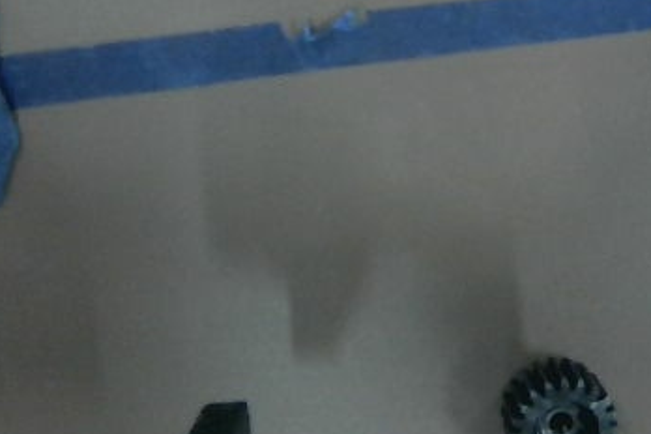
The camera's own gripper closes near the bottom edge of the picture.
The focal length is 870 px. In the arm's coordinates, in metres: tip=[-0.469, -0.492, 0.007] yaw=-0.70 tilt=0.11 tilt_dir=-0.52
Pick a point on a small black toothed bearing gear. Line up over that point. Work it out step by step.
Small black toothed bearing gear: pixel (560, 416)
Where the gripper would land: (494, 379)
Offset right in the picture ≈ 0.013 m
Offset up in the picture ≈ -0.006 m
Picture right, in the arm's axes = (cos(yaw), sin(yaw)) = (cos(-0.70), sin(-0.70)) = (0.765, -0.644)
Picture up, in the arm's axes = (-sin(yaw), cos(yaw)) = (0.644, 0.765)
Move = offset right × picture right + offset up × picture up = 0.013 × (0.765, -0.644) + (-0.006) × (0.644, 0.765) = (0.006, -0.013) m
Goal = tip + move = (-0.469, -0.492) + (0.006, -0.013) = (-0.463, -0.505) m
Distance to move = √(0.006² + (-0.013)²) = 0.014 m
Already lined up (within 0.02 m)? 0.014 < 0.02, so yes
